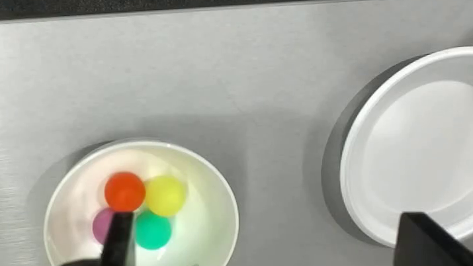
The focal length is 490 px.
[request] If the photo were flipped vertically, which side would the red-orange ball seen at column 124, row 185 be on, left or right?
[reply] left
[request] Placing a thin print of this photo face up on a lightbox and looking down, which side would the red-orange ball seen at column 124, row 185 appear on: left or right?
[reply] left
